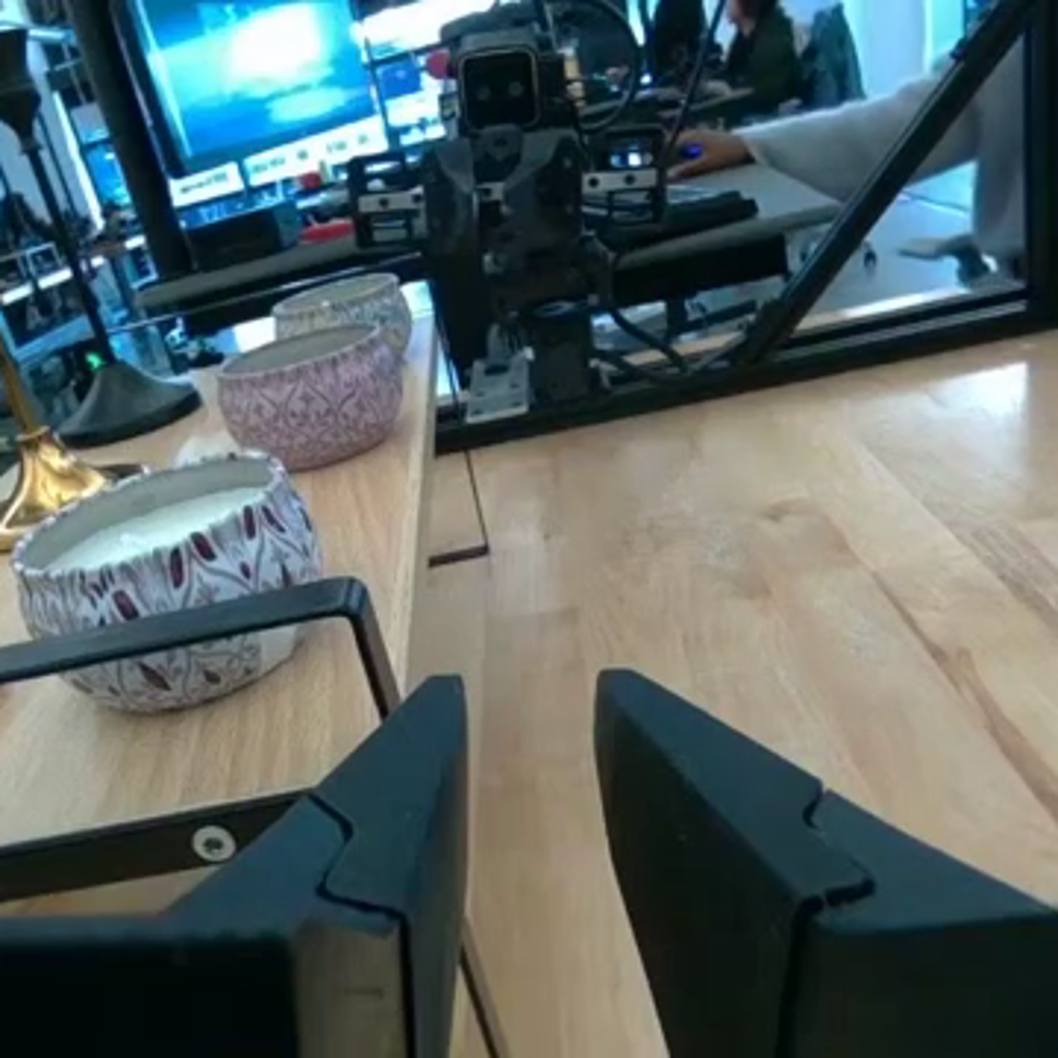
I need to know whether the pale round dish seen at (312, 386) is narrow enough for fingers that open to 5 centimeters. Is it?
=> no
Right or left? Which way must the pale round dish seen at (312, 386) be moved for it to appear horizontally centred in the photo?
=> right
